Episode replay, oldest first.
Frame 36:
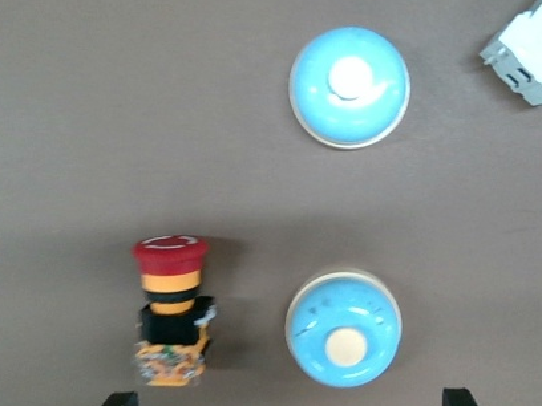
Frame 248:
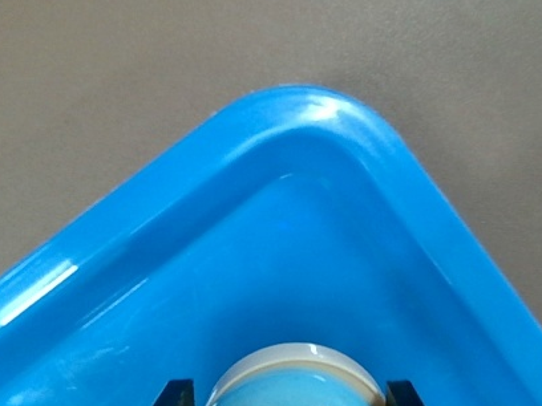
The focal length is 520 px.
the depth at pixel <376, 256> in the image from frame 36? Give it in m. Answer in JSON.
{"value_m": 0.29}

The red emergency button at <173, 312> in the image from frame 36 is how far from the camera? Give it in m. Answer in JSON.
{"value_m": 0.28}

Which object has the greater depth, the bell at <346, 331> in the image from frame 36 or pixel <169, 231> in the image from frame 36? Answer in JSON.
{"value": "pixel <169, 231> in the image from frame 36"}

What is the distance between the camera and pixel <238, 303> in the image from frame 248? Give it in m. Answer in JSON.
{"value_m": 0.18}

